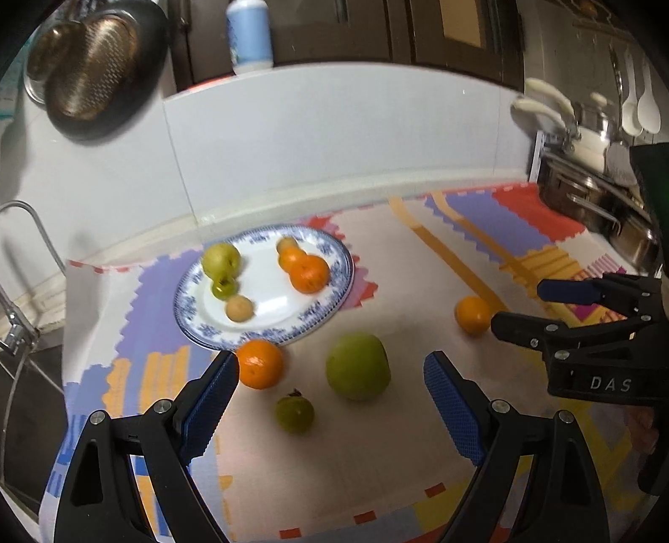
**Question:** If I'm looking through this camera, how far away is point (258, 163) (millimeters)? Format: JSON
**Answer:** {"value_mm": 341}

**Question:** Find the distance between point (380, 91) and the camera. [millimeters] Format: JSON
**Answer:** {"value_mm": 318}

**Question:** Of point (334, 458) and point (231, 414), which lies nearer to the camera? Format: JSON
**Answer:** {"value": "point (334, 458)"}

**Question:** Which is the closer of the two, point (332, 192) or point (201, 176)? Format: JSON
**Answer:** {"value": "point (201, 176)"}

